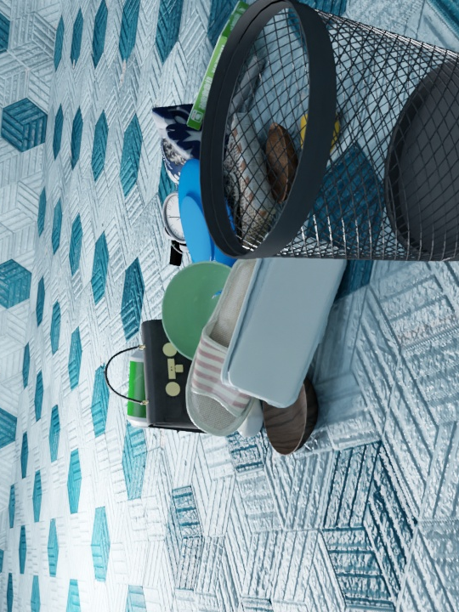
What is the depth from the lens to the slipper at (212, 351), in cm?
107.3
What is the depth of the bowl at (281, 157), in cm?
105.7
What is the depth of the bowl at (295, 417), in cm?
99.3
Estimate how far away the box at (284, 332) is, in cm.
97.9
